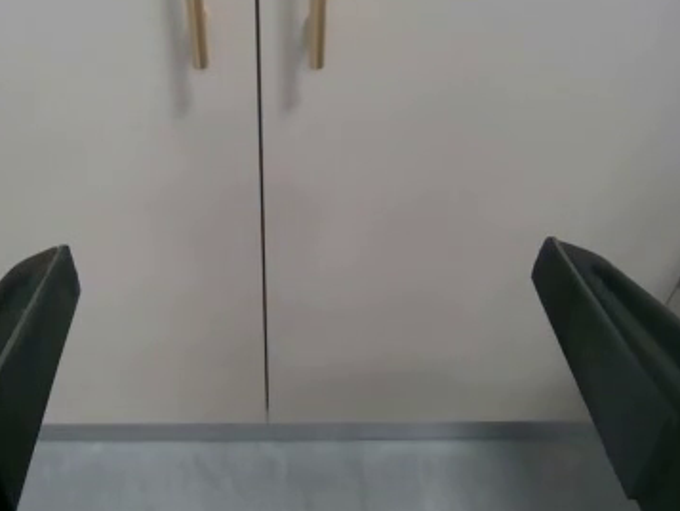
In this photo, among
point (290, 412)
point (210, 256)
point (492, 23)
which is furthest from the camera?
point (290, 412)

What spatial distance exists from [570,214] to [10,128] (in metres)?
0.45

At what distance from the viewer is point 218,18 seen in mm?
410

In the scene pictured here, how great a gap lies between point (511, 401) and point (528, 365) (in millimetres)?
63

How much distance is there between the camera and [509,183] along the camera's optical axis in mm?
528

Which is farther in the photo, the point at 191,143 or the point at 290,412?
the point at 290,412

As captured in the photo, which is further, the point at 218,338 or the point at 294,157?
the point at 218,338

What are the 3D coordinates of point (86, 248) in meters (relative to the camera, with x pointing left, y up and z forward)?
(0.218, 0.006, 0.513)

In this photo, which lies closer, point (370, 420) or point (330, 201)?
point (330, 201)

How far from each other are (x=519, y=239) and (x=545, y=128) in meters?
0.11

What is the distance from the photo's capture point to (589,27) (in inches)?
17.78

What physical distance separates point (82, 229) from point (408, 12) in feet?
0.99

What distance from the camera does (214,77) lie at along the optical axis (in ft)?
1.43

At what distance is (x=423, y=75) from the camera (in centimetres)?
45.7

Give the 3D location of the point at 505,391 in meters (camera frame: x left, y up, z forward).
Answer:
(-0.179, -0.151, 0.712)

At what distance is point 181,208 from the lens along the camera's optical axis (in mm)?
500

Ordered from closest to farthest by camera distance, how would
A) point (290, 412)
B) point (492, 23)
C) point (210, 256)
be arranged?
point (492, 23)
point (210, 256)
point (290, 412)

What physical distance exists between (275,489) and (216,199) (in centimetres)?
41.1

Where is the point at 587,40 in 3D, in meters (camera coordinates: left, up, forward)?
(-0.166, 0.146, 0.459)

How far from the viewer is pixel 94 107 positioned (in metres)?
0.44

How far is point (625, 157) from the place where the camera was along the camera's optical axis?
20.77 inches

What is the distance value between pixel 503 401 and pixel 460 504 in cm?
14.7

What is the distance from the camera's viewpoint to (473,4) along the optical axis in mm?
429
